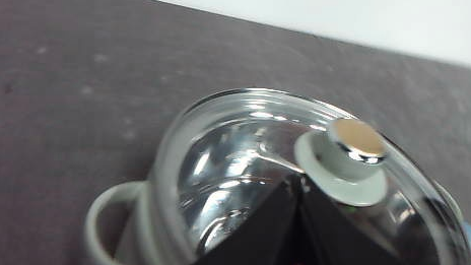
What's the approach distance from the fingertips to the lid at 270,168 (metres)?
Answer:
0.247 m in the pointing direction.
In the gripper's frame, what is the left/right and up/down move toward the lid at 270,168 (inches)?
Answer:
The gripper should go 0.9 in left and 5.2 in down.
